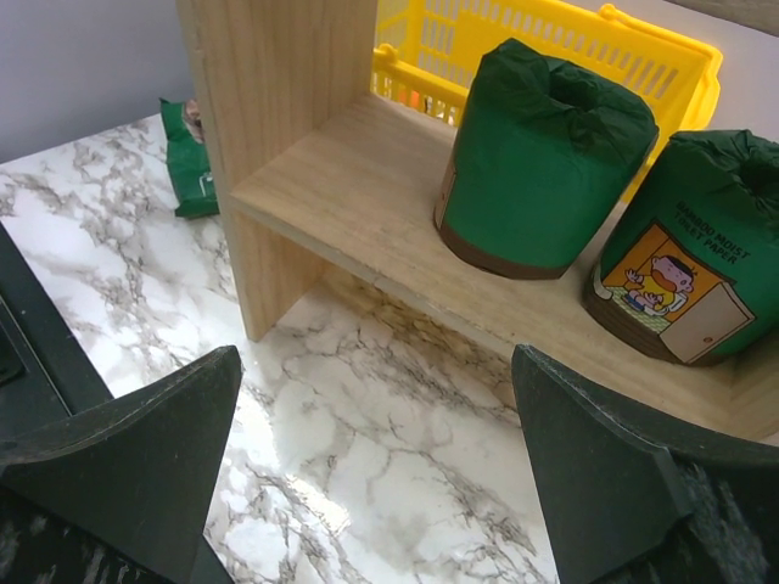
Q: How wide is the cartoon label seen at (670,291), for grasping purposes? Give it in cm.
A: Somewhere near 7.5 centimetres.
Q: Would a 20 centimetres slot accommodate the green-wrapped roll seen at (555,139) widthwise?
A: yes
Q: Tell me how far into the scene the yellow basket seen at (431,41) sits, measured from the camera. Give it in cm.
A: Depth: 74.9 centimetres.
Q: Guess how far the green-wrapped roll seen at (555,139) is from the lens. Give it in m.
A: Maybe 0.251 metres.
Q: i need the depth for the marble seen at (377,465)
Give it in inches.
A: I'd estimate 18.2 inches.
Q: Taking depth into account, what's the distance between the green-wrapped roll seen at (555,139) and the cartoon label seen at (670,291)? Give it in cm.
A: It comes to 11.1 centimetres.
